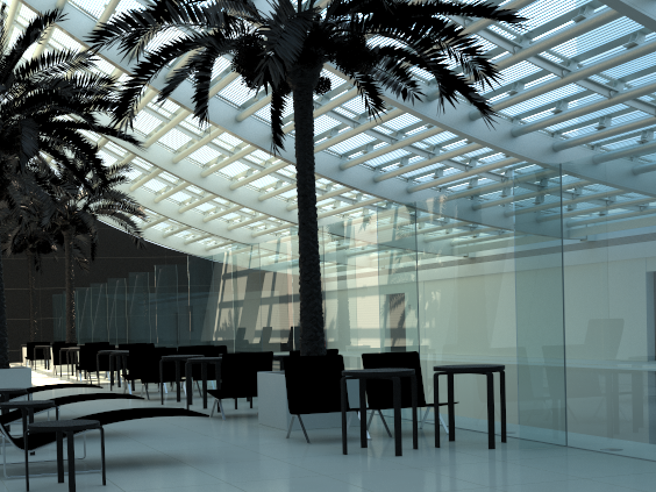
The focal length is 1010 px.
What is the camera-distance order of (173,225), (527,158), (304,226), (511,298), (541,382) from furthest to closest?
(173,225), (527,158), (304,226), (511,298), (541,382)

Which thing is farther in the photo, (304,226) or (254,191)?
(254,191)

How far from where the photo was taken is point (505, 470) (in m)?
8.18

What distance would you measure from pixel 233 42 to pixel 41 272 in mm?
29410

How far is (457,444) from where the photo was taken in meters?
9.92

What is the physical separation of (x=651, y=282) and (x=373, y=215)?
5283mm

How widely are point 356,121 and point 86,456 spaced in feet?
45.8

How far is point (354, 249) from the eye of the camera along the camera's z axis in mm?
14004

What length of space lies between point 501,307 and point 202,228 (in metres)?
26.7

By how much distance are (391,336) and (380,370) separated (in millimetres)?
2635

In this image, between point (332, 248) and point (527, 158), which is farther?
point (527, 158)

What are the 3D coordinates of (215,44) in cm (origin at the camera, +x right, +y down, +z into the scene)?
(-124, -219, 1133)

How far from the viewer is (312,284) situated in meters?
12.3

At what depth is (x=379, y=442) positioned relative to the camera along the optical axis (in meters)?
10.2

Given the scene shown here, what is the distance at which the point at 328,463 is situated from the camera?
8773 mm

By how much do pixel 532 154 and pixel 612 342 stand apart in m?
11.7

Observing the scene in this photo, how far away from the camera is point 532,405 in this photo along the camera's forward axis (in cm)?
949

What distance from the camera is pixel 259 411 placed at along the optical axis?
12.4 m

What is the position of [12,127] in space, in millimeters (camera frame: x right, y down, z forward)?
(-5244, -1969, 16744)

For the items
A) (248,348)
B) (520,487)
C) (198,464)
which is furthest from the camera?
(248,348)

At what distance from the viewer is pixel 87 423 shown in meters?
7.57

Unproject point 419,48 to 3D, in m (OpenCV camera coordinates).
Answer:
(1.00, -2.18, 11.78)

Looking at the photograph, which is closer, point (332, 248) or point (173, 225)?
point (332, 248)
